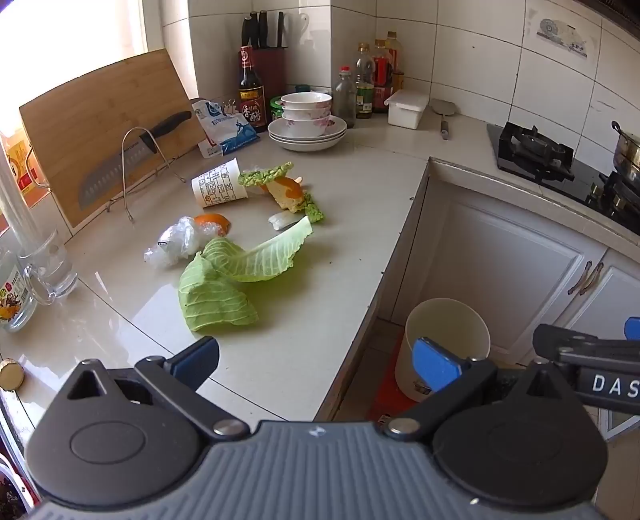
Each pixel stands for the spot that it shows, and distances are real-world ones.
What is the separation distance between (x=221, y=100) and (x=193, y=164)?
9.38 inches

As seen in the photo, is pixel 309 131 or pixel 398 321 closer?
pixel 309 131

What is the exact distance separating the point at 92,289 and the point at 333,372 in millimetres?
359

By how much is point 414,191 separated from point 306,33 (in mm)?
547

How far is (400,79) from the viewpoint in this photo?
898 mm

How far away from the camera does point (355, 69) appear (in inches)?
28.50

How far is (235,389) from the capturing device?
26.2 centimetres

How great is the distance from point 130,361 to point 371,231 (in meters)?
0.360

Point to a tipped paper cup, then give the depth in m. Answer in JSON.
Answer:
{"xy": [218, 183], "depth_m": 0.441}

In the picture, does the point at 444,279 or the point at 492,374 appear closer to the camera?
the point at 492,374

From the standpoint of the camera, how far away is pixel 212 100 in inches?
26.13

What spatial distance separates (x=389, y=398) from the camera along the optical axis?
0.844 metres

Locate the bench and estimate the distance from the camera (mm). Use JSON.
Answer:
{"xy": [340, 247], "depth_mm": 401}

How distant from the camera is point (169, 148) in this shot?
509 millimetres

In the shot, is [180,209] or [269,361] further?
[180,209]

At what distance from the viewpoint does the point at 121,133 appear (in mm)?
417

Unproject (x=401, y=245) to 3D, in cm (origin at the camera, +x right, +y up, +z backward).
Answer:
(13.0, 3.6, -44.6)

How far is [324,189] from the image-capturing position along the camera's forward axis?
0.507 meters

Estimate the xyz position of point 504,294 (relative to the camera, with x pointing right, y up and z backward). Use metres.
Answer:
(0.598, -0.083, -0.819)
